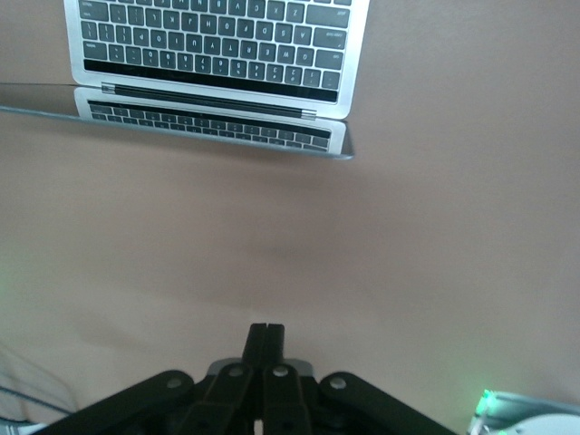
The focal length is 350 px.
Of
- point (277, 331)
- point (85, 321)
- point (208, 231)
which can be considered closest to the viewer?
point (277, 331)

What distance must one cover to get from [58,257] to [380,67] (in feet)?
1.551

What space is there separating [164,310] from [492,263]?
1.396 feet

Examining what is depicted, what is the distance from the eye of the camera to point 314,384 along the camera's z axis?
0.386 ft

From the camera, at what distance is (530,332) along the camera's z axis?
0.431 m

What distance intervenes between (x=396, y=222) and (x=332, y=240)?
0.253 ft

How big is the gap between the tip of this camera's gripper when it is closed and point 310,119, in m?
0.259

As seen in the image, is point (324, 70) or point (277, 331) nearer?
point (277, 331)

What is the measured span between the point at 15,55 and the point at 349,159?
0.383 meters

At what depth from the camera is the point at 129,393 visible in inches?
4.11

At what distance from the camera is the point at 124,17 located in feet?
1.144

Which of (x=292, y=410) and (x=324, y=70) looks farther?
(x=324, y=70)

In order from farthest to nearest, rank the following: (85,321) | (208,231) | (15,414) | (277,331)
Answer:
1. (15,414)
2. (85,321)
3. (208,231)
4. (277,331)

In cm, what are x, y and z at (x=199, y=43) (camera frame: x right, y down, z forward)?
(-9.3, -17.6, 34.9)

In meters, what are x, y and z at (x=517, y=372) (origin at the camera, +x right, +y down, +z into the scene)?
(0.295, 0.200, 0.454)

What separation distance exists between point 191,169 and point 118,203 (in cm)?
11.0

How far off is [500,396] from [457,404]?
57mm

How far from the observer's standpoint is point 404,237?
0.406 m

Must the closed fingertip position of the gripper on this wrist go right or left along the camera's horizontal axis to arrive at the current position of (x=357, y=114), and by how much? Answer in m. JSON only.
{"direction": "right", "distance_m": 0.078}

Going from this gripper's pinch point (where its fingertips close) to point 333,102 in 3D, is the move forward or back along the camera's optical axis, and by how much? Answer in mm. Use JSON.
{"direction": "forward", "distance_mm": 190}

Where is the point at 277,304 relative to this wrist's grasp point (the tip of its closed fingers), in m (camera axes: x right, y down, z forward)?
(-0.008, 0.052, 0.296)

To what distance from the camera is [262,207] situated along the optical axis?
41.4 cm

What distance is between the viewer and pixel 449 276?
417 mm

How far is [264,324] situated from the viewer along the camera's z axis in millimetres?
155

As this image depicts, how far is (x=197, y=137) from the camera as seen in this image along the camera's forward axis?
1.235 ft

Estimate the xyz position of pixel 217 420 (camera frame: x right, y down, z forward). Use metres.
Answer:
(-0.019, 0.051, 0.088)

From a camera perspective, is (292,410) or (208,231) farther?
(208,231)
